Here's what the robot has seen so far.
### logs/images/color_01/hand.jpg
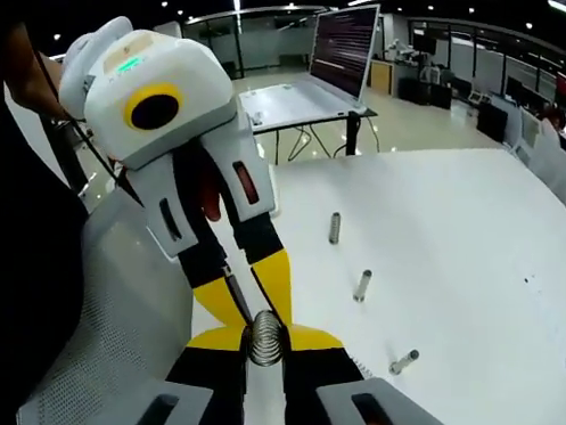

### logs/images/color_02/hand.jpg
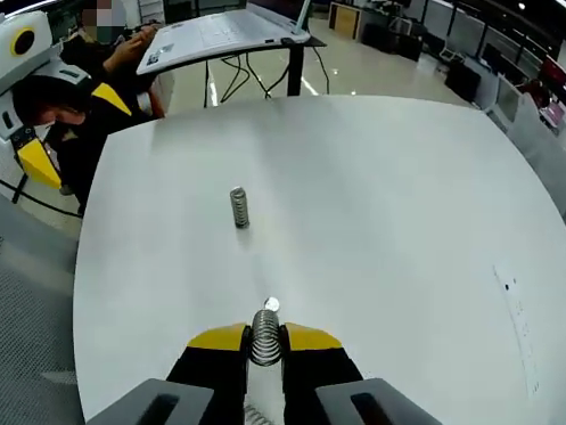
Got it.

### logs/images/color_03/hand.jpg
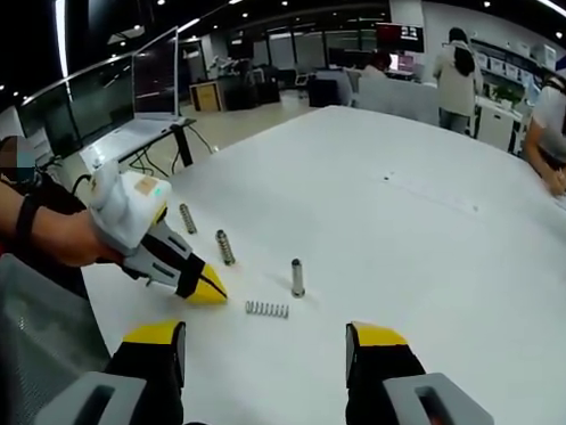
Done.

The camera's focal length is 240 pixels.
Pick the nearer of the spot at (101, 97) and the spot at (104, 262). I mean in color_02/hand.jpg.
the spot at (101, 97)

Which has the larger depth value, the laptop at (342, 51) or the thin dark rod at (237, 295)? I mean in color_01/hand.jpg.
the laptop

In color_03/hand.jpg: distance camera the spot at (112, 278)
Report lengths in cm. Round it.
32 cm

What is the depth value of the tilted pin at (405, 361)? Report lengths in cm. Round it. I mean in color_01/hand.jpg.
19 cm

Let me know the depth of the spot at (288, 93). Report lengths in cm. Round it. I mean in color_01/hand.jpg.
61 cm

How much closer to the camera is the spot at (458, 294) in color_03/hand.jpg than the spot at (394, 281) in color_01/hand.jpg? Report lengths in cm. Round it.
7 cm

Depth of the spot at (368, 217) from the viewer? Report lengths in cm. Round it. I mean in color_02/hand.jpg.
29 cm

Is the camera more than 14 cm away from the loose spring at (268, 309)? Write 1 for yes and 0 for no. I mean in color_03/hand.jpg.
1

